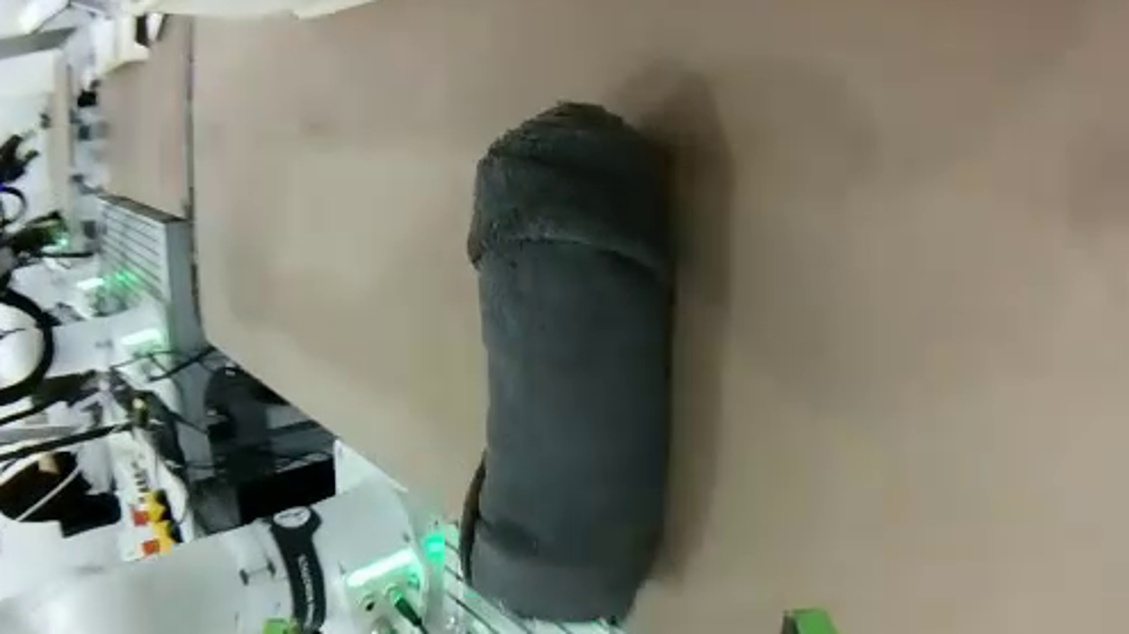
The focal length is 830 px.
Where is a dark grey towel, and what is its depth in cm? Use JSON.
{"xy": [571, 199], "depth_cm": 27.9}
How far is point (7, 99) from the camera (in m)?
3.509
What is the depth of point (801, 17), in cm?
25.7
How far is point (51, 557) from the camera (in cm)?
311.9
